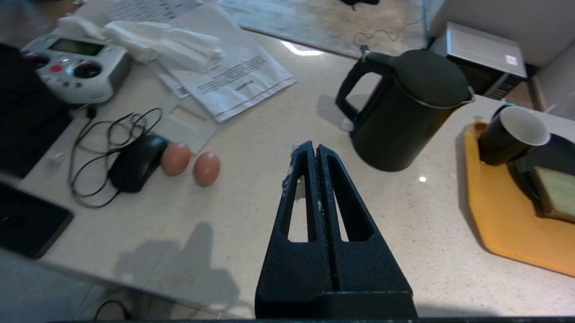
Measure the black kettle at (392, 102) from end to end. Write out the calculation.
True size ≈ 20.9 cm
Edge pixels: (352, 143), (440, 56)
Size in pixels = sqrt((440 - 352)^2 + (143 - 56)^2) = 124 px
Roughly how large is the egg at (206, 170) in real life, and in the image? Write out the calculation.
True size ≈ 5.8 cm
Edge pixels: (200, 185), (213, 153)
Size in pixels = sqrt((213 - 200)^2 + (185 - 153)^2) = 35 px
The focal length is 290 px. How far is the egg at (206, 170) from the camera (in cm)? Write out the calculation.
Distance = focal length * true size / size in pixels = 290 * 5.8 / 35 = 48.1 cm
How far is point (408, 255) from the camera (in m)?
0.49
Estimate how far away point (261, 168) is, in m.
0.54
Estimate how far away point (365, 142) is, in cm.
54.9
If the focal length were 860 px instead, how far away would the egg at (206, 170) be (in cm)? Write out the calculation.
Distance = focal length * true size / size in pixels = 860 * 5.8 / 35 = 142.5 cm
